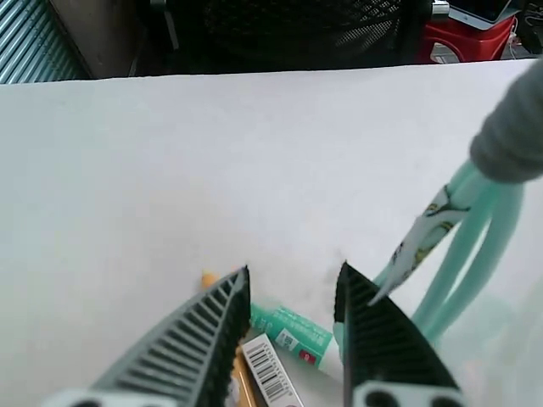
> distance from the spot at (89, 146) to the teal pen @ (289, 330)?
Around 186 mm.
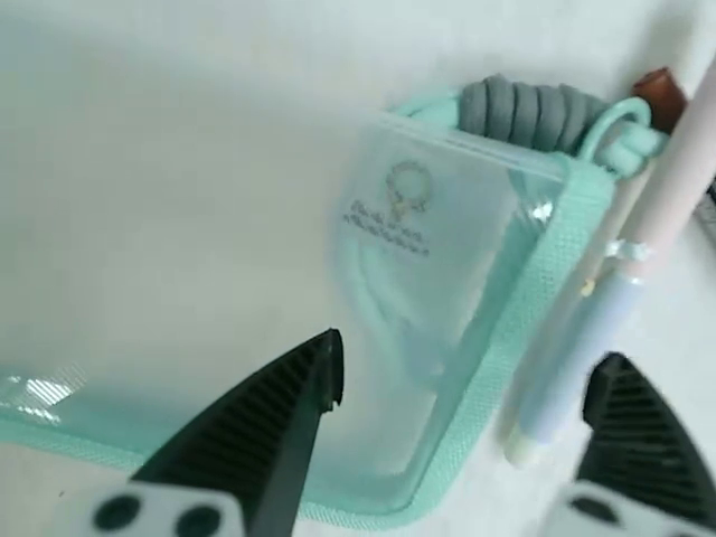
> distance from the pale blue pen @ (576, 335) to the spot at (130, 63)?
Around 147 mm.
